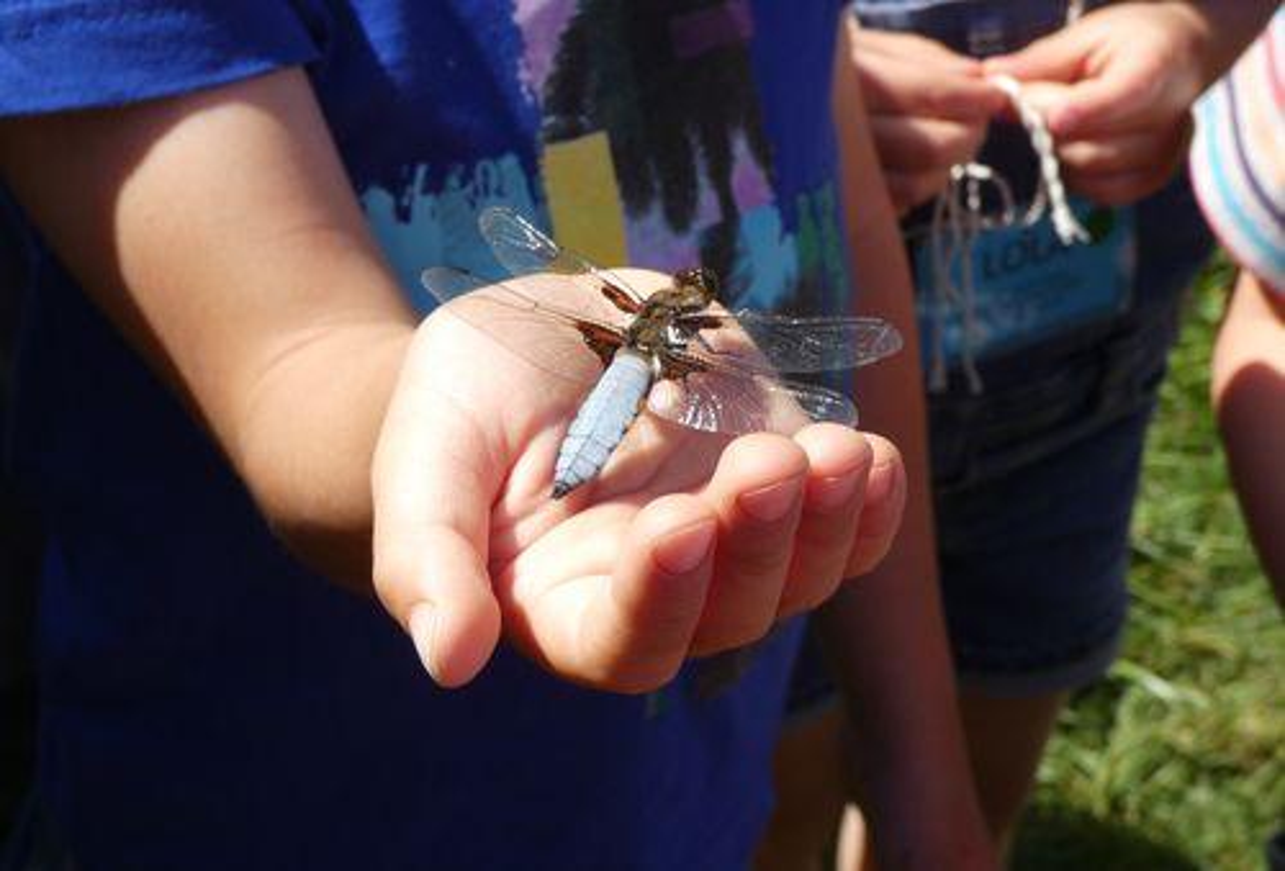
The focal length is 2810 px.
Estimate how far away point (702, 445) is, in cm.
43.9
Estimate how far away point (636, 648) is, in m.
0.383
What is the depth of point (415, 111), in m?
0.473
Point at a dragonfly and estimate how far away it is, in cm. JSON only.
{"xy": [654, 345], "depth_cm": 45.6}
